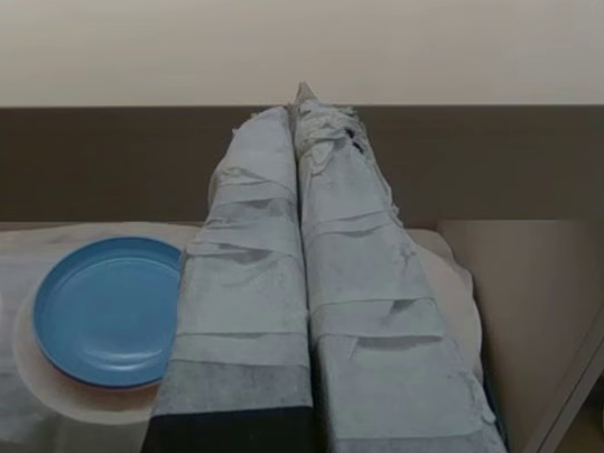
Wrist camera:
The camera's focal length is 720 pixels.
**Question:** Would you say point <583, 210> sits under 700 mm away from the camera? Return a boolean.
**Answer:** True

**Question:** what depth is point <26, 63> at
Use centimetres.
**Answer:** Close to 40.0 cm.

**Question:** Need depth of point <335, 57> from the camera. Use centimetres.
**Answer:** Roughly 41.9 cm from the viewpoint.

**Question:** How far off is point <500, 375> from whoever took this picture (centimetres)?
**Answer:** Maybe 76.2 cm.

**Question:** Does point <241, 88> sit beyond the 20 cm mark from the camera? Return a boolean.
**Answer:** True

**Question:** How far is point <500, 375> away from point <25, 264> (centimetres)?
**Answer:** Approximately 53.5 cm.

